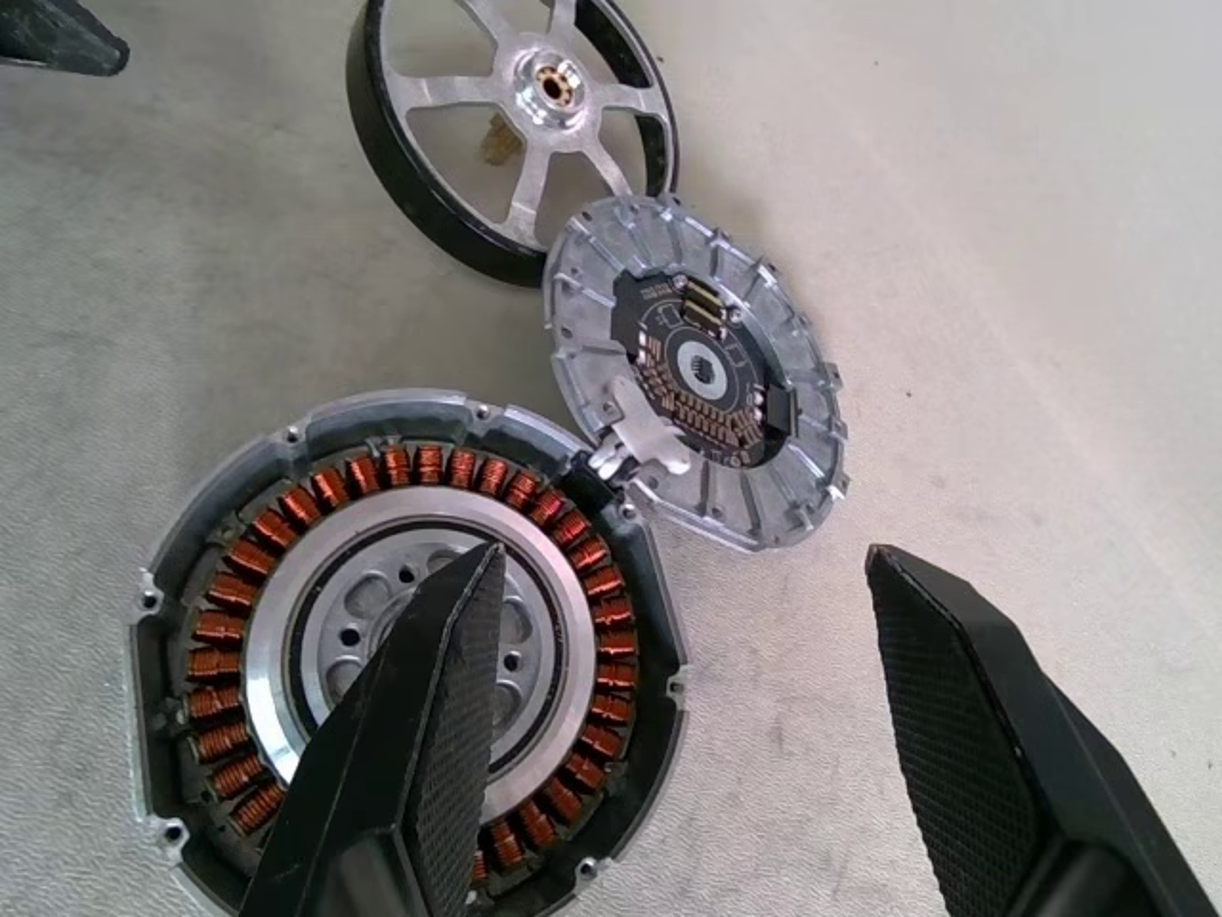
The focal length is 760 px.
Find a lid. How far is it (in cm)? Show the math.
Position in the image: (697, 383)
Opposite edges: (626, 197), (766, 548)
Apparent size = sqrt((766 - 626)^2 + (548 - 197)^2) = 378 px
Physical size ≈ 8.7 cm
Depth = focal length * physical size / apparent size = 760 * 8.7 / 378 = 17.5 cm
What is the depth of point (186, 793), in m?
0.108
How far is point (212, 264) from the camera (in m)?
0.163
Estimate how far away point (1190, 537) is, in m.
0.242
